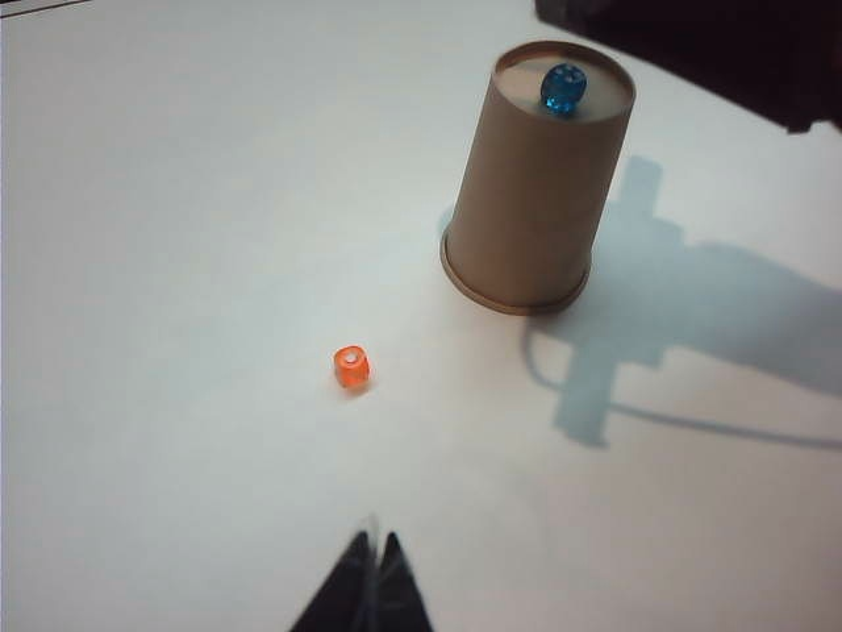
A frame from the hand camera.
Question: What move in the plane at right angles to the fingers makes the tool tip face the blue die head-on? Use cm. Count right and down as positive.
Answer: (5.3, -4.9)

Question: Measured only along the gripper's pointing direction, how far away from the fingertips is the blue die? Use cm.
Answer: 15.3

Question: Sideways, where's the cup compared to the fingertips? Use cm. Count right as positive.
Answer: 4.5

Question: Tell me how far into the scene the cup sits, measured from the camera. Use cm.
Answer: 22.2

